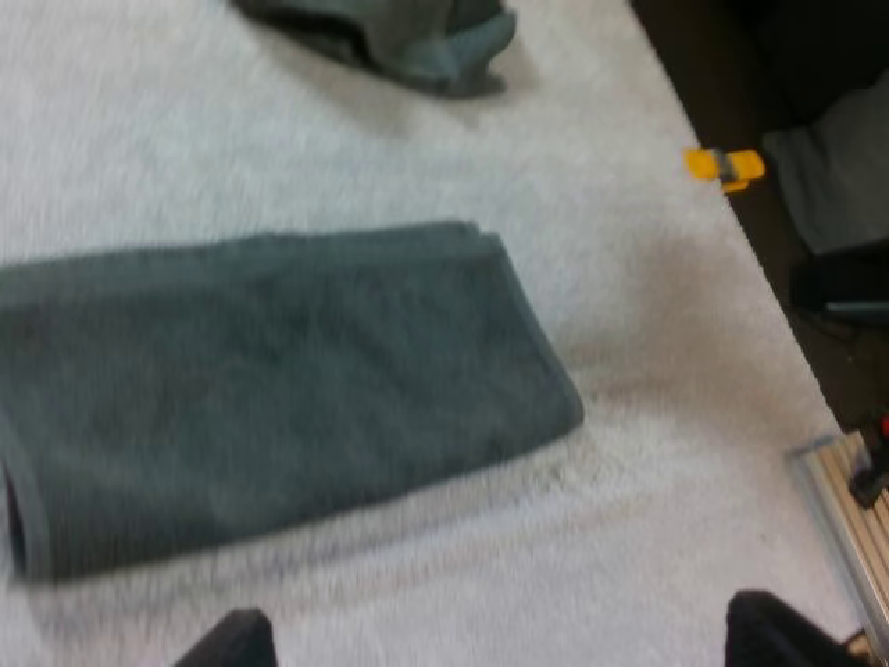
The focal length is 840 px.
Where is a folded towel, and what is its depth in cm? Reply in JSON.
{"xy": [264, 391], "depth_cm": 31.3}
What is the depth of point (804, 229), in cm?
96.9
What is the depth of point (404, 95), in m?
0.416
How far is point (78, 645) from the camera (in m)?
0.252
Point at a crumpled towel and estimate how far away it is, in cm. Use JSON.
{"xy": [388, 35], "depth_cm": 39.3}
